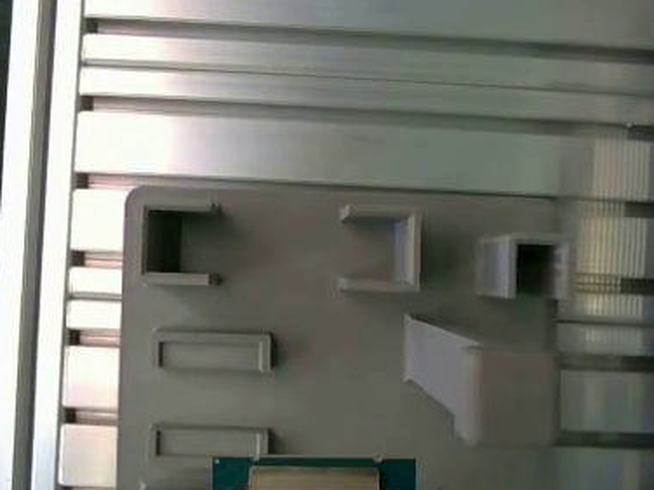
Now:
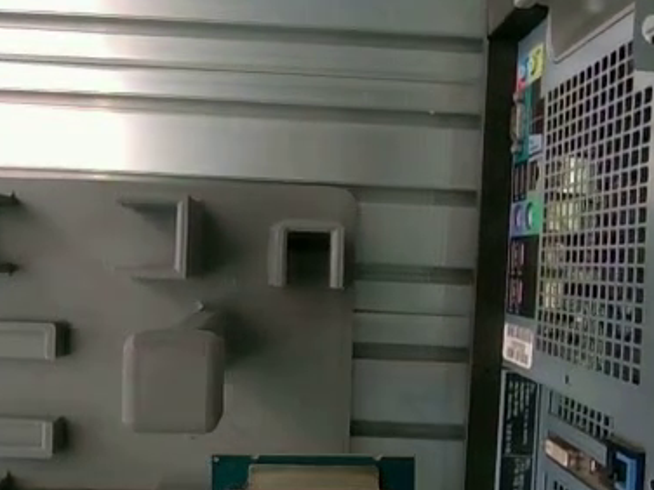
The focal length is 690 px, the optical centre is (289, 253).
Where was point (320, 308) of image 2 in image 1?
[526, 319]
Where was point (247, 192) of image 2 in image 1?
[452, 203]
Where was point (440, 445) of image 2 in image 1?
[639, 454]
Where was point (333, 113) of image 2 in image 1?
[533, 126]
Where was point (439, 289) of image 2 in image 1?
[637, 299]
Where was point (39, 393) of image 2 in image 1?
[246, 404]
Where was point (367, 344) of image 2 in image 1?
[572, 355]
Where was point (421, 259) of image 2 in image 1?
[620, 270]
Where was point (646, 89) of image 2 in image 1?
out of view
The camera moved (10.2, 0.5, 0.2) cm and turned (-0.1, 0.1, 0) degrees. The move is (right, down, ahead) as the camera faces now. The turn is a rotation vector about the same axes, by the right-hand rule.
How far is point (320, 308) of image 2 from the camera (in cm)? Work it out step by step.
In image 1: (526, 319)
Lens distortion: small
With the camera's turn undone = (526, 319) rotated by (0.1, -0.1, 0) degrees = (525, 318)
Parallax in x = 525 - 320 = 205 px
Pixels from centre = 525 - 289 = 236 px
Depth = (focal length * move right - pixels from centre * move ahead) / parallax = (690 * 10.2 - 236 * 0.2) / 205 = (7038 - 47.2) / 205 = 6990.8 / 205 = 34.1 cm
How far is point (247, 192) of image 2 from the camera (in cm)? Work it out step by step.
In image 1: (452, 203)
Lens distortion: small
With the camera's turn undone = (452, 203) rotated by (0.1, -0.1, 0) degrees = (451, 202)
Parallax in x = 451 - 247 = 204 px
Pixels from centre = 451 - 289 = 162 px
Depth = (focal length * move right - pixels from centre * move ahead) / parallax = (690 * 10.2 - 162 * 0.2) / 204 = (7038 - 32.4) / 204 = 7005.6 / 204 = 34.3 cm
